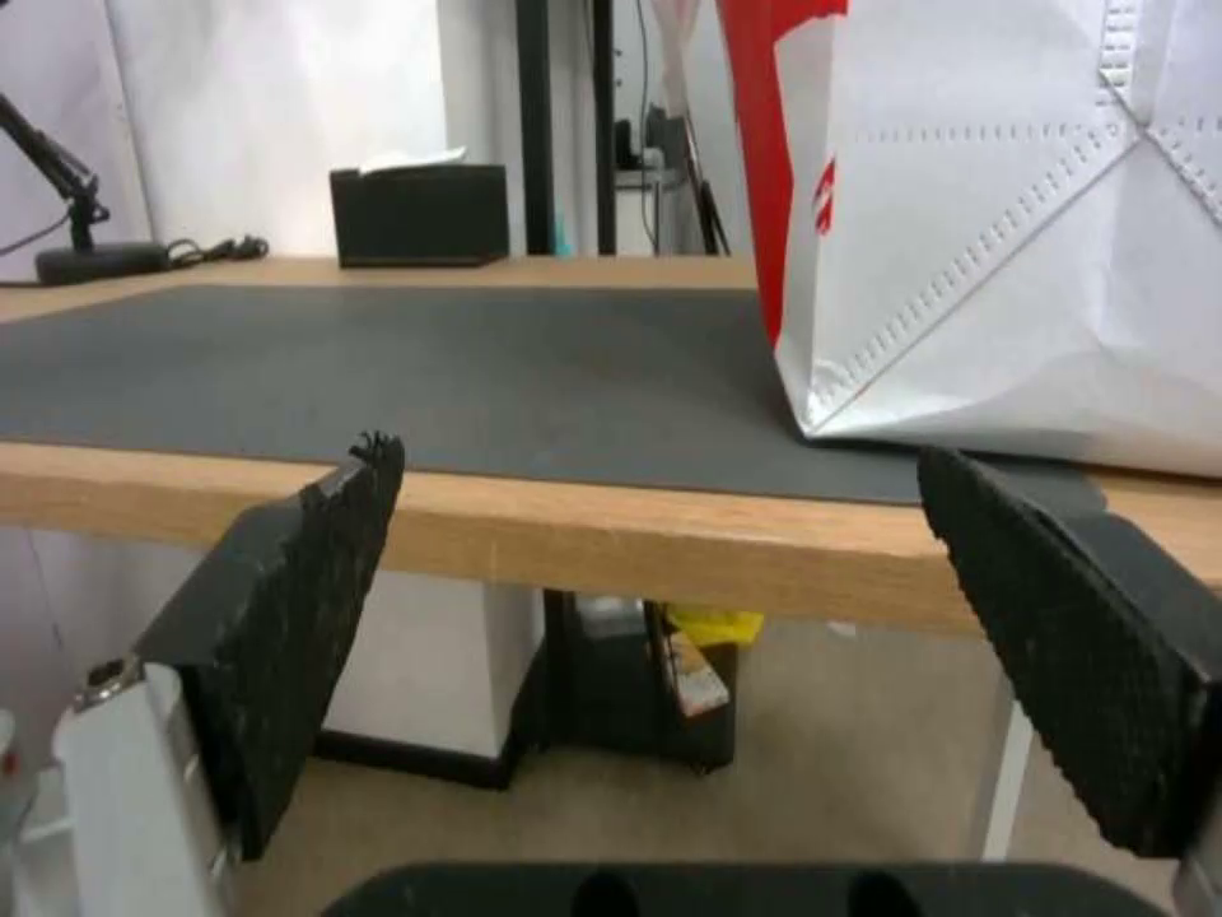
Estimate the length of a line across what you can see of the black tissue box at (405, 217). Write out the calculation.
Actual size ≈ 22.3 cm
Opposite edges: (334, 221), (507, 212)
Size in the image = √((507 - 334)² + (221 - 212)²) = 173 px
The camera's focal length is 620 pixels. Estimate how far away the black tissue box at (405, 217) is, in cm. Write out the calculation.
Depth = focal length × actual size / size in the image = 620 × 22.3 / 173 = 79.9 cm
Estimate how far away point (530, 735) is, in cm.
120.9
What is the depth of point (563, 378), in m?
0.35
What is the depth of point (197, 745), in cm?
7.1
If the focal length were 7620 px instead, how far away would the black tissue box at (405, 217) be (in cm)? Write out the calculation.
Depth = focal length × actual size / size in the image = 7620 × 22.3 / 173 = 982.2 cm
